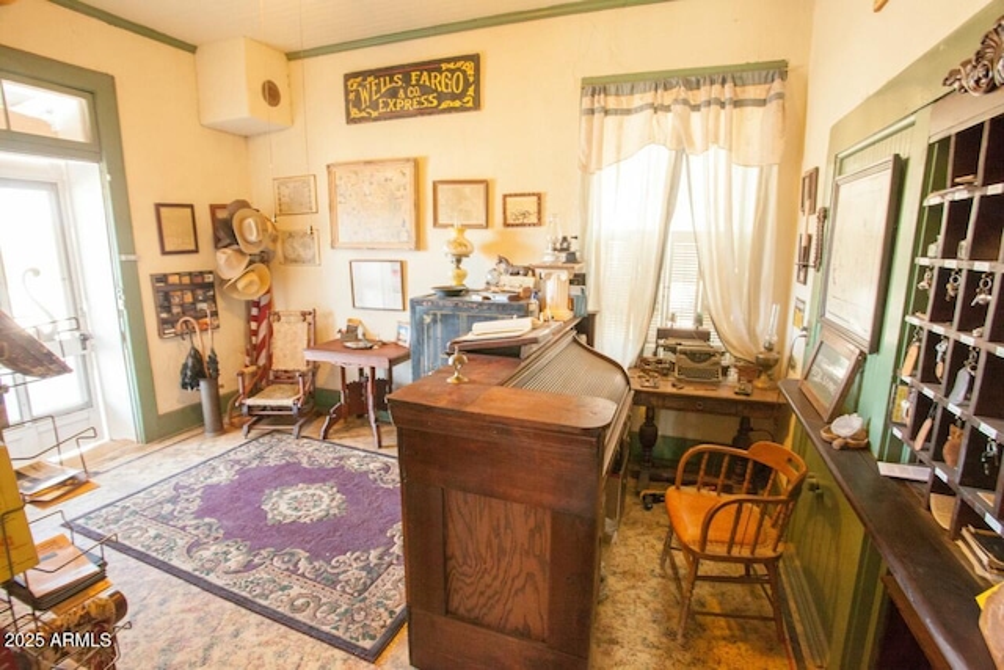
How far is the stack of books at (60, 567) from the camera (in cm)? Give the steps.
Opposite edges: (9, 594), (91, 550)
True size ~ 29.4 cm
Size in pixels = sqrt((91 - 9)**2 + (594 - 550)**2) = 93 px
Focal length ~ 460 px
Depth = focal length * true size / size in pixels = 460 * 29.4 / 93 = 145.4 cm
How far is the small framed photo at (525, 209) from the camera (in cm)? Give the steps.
Opposite edges: (502, 209), (542, 209)
True size ~ 31.4 cm
Size in pixels = 542 - 502 = 40 px
Depth = focal length * true size / size in pixels = 460 * 31.4 / 40 = 361.1 cm
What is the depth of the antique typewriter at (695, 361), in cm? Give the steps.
Opposite edges: (674, 363), (721, 363)
True size ~ 31.2 cm
Size in pixels = 721 - 674 = 47 px
Depth = focal length * true size / size in pixels = 460 * 31.2 / 47 = 305.4 cm
